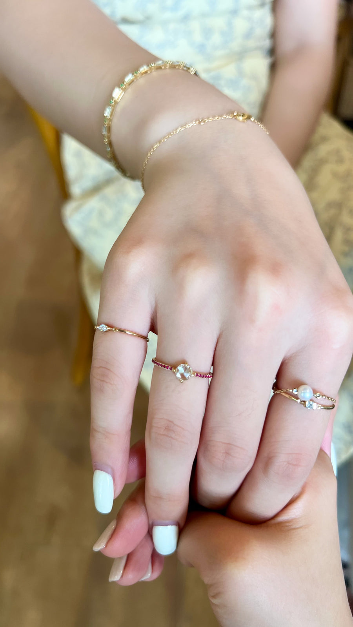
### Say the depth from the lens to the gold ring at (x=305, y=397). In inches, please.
6.4

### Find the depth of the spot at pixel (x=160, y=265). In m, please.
0.160

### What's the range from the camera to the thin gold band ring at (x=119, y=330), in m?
0.167

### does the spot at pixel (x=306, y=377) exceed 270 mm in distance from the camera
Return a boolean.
False

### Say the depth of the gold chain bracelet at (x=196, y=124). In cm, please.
17.8

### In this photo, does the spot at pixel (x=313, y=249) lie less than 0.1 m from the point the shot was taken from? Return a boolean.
False

